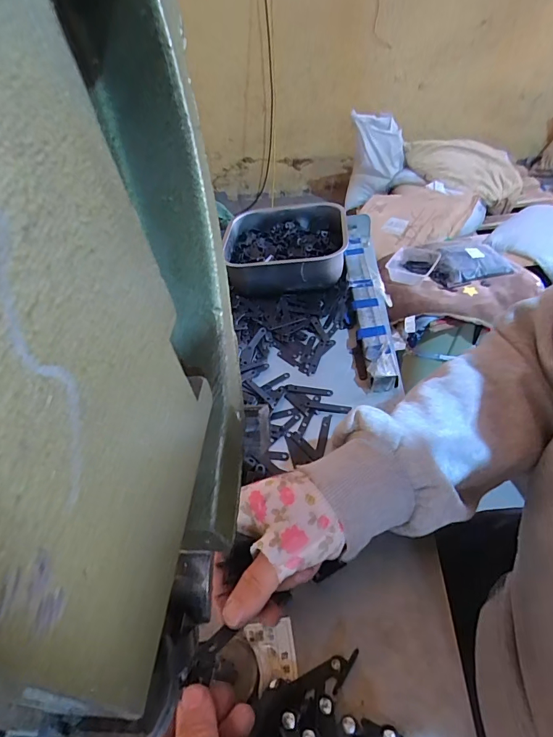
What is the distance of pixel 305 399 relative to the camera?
0.45 meters

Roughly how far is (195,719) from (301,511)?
0.12 m

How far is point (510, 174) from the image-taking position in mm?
1965

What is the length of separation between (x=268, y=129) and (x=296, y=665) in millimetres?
2674

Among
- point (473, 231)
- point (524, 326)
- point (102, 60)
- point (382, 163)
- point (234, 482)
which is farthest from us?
point (382, 163)

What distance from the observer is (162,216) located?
157 mm

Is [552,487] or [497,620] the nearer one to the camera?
[552,487]

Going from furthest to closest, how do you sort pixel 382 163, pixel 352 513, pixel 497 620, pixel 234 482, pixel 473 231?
pixel 382 163, pixel 473 231, pixel 497 620, pixel 352 513, pixel 234 482

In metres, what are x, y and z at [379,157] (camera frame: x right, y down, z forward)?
(0.545, -1.115, 2.169)

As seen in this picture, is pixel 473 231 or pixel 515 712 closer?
pixel 515 712

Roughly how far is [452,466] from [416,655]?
0.417 ft

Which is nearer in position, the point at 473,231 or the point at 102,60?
the point at 102,60

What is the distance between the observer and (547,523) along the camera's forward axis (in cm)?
28.4

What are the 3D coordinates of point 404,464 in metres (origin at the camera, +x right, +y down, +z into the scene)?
(0.083, 0.062, 0.267)

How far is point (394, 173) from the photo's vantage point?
2204mm

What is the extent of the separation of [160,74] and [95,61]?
0.02m

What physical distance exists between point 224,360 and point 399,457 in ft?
0.51

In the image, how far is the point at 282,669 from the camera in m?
0.28

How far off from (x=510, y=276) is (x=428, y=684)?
0.99 meters

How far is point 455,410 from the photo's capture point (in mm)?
302

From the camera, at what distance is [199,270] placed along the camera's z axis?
6.34 inches

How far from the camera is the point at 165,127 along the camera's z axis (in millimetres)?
143

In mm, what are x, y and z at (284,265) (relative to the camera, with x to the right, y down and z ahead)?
(10, -134, 534)
